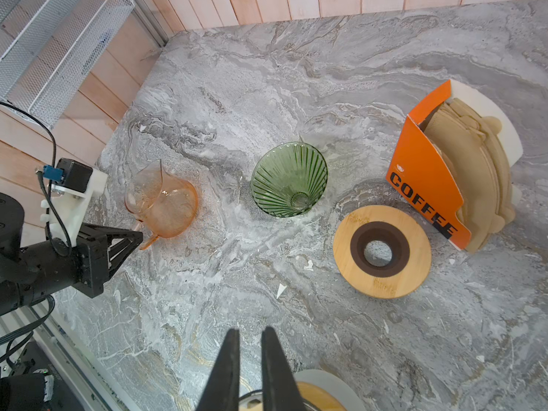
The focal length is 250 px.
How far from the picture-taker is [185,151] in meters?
0.494

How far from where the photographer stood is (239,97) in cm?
50.0

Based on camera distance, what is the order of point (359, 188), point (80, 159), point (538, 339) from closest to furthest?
point (538, 339)
point (359, 188)
point (80, 159)

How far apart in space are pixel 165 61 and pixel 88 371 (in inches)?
26.41

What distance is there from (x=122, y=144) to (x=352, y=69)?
0.526m

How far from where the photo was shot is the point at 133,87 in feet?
2.292

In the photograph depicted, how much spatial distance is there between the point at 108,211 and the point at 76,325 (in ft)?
0.684

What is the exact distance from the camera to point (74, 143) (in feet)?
1.972

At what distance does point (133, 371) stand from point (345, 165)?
427 mm

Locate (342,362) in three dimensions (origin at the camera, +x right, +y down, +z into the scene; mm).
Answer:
(75, 164, 294)

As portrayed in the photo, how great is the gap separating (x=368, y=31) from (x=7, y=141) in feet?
2.515

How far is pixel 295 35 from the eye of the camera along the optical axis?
511 mm

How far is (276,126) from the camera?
44.2 cm

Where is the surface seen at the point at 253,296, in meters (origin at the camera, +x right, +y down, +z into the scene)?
(-0.030, 0.118, 0.349)

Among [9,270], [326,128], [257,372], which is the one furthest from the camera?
[326,128]

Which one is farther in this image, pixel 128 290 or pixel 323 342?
pixel 128 290

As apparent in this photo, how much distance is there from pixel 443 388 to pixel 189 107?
0.583 metres

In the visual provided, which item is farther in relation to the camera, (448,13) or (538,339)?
(448,13)

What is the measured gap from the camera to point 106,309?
416 mm

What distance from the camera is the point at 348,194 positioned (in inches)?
14.22

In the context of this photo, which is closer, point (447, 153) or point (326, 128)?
point (447, 153)

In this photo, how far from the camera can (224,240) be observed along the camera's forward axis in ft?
1.293

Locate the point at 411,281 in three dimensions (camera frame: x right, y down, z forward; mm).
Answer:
(142, 74, 279)
